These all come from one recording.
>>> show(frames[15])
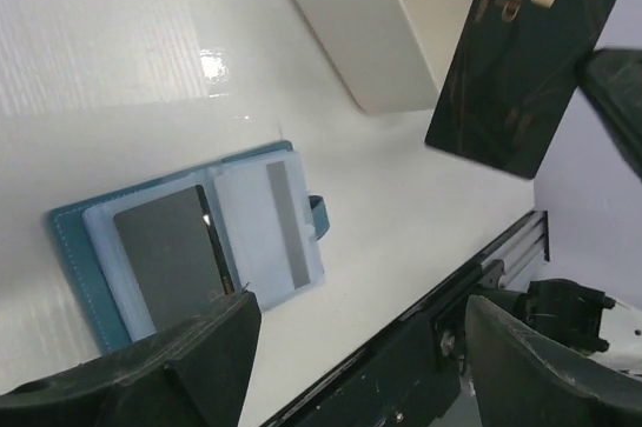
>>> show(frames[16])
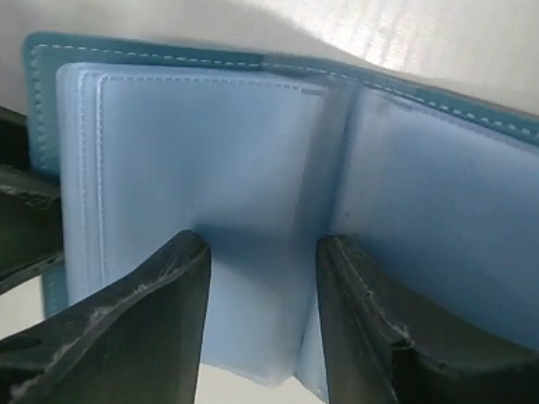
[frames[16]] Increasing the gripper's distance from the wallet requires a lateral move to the left.
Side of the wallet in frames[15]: left.
